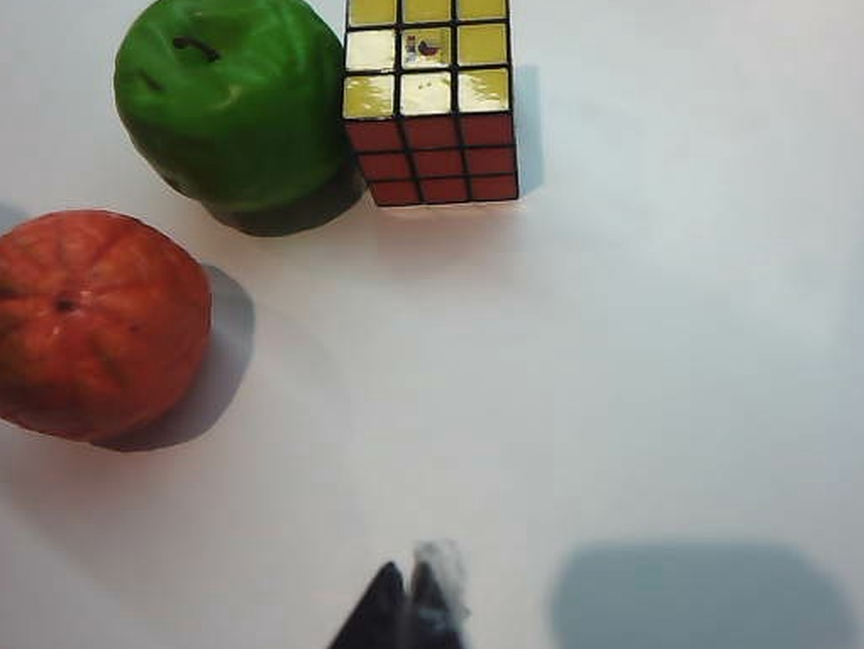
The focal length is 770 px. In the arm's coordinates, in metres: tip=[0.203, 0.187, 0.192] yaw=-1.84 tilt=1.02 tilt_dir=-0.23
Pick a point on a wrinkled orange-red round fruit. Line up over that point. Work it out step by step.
Wrinkled orange-red round fruit: pixel (83, 309)
Spot straight below the gripper: (492, 630)
Offset right in the picture ≈ -0.114 m
Offset up in the picture ≈ 0.079 m
Picture right, in the arm's axes = (cos(yaw), sin(yaw)) = (cos(-1.84), sin(-1.84)) = (-0.266, -0.964)
Picture up, in the arm's axes = (-sin(yaw), cos(yaw)) = (0.964, -0.266)
Move = offset right × picture right + offset up × picture up = -0.114 × (-0.266, -0.964) + 0.079 × (0.964, -0.266) = (0.106, 0.089) m
Goal = tip + move = (0.203, 0.187) + (0.106, 0.089) = (0.309, 0.276) m
Length of the move = √(0.106² + 0.089²) = 0.138 m
Lined up to begin with (within 0.02 m)? 0.138 ≥ 0.02, so no
